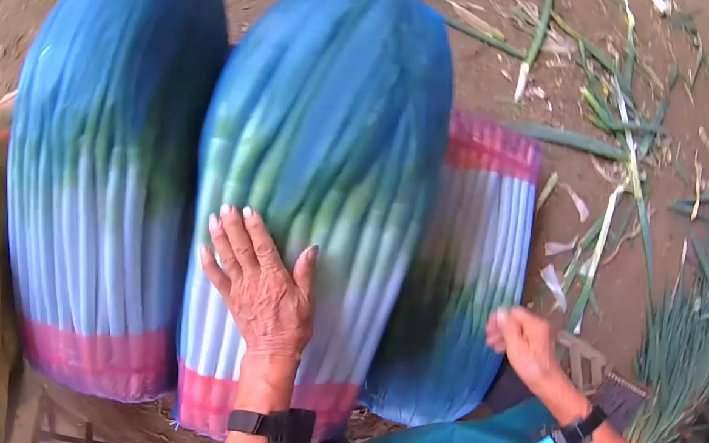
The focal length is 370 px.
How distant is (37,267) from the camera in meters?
0.369

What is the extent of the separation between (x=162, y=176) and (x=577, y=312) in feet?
3.776

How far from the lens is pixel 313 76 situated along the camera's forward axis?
1.225ft

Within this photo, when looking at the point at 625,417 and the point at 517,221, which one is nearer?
the point at 517,221

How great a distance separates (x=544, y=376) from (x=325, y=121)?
0.376 metres

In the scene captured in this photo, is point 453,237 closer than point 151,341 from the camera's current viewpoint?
No

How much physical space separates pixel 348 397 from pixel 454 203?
0.393m

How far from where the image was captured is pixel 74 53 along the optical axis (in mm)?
319

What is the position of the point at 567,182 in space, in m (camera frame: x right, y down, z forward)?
(0.606, -0.130, 0.950)

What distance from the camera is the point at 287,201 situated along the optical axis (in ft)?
1.304

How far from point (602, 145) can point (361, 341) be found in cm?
95.8

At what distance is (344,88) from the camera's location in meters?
0.378

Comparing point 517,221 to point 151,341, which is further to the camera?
point 517,221

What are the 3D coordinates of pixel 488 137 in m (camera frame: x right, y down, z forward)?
(0.264, -0.173, 0.701)

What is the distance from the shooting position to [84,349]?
1.287ft

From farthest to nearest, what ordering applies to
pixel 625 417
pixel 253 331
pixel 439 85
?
pixel 625 417
pixel 439 85
pixel 253 331

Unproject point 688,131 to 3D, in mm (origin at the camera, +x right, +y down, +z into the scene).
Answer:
(1379, -449, 1065)

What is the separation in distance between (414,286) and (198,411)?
0.432m

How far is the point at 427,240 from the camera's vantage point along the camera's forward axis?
68.4 centimetres

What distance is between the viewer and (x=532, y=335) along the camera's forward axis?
0.404 meters

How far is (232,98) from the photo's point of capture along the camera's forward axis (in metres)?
0.391

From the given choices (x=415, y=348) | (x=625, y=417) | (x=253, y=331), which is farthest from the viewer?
(x=625, y=417)

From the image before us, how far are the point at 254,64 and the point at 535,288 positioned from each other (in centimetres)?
94.2
